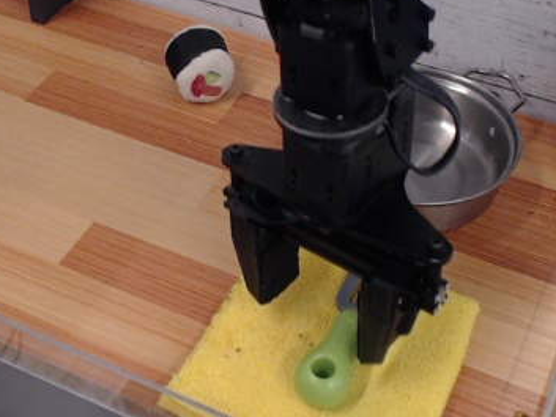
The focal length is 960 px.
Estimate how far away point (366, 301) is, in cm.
35.6
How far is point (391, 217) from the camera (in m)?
0.35
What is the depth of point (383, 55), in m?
0.31
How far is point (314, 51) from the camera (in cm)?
31.1
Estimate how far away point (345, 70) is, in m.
0.31
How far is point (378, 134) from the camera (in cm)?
34.2
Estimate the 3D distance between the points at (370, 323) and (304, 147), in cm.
7.4
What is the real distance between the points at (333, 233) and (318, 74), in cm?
8.0
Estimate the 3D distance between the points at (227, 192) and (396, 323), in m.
0.09
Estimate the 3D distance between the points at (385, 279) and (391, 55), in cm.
8.4
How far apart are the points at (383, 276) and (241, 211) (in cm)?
6.6
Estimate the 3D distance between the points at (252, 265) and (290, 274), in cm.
2.8
